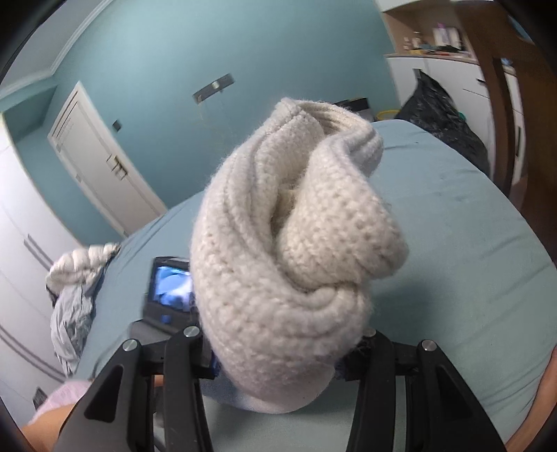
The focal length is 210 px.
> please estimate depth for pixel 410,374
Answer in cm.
approximately 6.3 centimeters
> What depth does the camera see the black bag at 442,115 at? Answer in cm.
approximately 72.7 centimeters
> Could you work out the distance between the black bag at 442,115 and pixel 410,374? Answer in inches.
approximately 48.7 inches
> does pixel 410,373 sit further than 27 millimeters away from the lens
yes
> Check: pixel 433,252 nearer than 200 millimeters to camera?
no
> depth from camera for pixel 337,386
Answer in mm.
approximately 191 millimeters
